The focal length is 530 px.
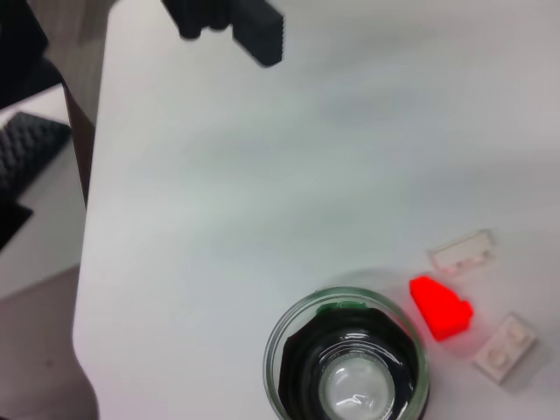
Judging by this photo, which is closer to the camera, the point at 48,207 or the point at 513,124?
the point at 513,124

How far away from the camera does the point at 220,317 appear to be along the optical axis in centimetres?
32.9

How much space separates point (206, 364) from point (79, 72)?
1.733 m

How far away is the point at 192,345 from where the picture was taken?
323mm

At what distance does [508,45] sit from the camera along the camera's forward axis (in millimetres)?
392

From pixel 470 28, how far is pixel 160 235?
0.282 metres

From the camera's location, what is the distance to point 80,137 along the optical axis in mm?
836

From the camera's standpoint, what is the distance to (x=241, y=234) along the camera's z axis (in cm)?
35.9

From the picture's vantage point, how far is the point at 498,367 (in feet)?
0.872

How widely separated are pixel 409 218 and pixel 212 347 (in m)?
0.145

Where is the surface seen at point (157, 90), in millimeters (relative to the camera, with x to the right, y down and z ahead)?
(-112, -109, 470)

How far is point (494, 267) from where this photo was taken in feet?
0.988

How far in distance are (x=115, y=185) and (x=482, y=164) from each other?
0.888 feet

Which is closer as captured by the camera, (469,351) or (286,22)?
(469,351)

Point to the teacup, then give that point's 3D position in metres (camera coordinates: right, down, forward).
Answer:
(346, 363), at (0.033, 0.082, 0.291)

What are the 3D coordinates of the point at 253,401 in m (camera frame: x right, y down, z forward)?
(-0.018, 0.104, 0.294)

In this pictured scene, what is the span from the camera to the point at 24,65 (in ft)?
2.414
